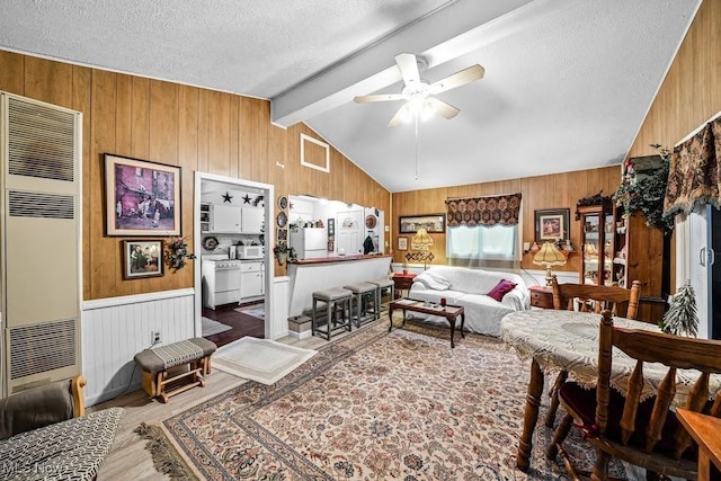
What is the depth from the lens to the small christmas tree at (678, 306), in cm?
144.2
